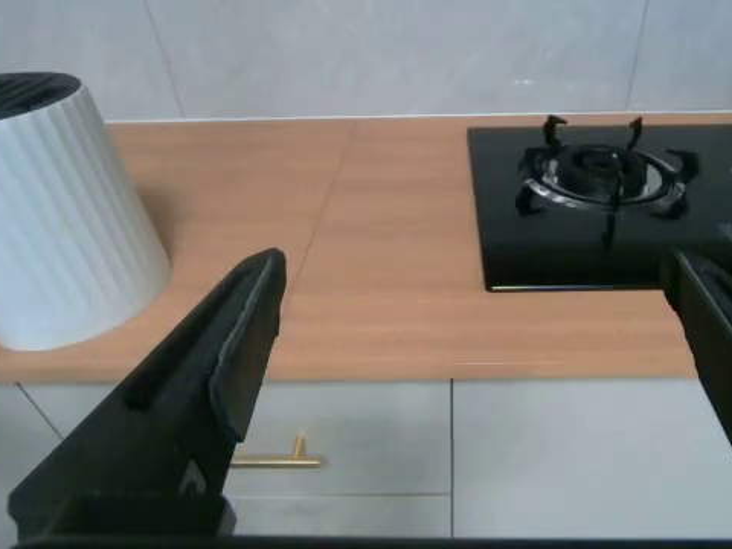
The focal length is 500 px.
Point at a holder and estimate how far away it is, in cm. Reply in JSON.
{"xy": [46, 206], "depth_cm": 37.9}
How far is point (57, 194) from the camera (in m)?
0.38
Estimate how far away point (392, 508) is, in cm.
58.6
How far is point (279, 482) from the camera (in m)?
0.56
